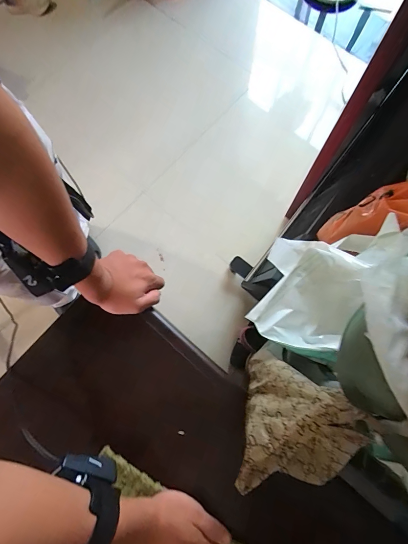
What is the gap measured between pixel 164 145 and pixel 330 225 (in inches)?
58.67

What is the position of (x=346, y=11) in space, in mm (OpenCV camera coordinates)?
(635, -1164, 1403)

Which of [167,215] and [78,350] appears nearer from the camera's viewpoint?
[78,350]

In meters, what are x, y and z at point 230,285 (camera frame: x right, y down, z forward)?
(0.102, 0.054, 1.184)

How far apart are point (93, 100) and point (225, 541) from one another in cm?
198.9

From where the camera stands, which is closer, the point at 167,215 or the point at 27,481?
the point at 27,481

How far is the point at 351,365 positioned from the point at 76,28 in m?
1.949

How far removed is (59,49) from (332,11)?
1325mm

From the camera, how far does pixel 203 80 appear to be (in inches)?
62.89

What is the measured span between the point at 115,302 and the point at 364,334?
30.7cm

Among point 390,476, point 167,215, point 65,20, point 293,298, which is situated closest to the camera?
point 293,298

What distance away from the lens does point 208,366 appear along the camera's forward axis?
0.433 m

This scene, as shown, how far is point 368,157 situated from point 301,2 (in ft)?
2.881

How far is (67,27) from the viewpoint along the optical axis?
1.528 m

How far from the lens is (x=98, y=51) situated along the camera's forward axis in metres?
1.579

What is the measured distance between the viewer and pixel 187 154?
6.146 feet

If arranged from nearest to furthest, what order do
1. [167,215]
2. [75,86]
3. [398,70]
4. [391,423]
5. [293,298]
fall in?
[391,423], [293,298], [398,70], [167,215], [75,86]

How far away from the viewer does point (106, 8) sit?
1455 millimetres

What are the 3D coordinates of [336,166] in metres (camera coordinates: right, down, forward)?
(0.502, -0.400, 1.180)

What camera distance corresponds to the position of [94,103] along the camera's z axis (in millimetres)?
1748

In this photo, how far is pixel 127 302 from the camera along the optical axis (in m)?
0.421

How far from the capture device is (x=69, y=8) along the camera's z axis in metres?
1.484

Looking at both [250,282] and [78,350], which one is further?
[250,282]
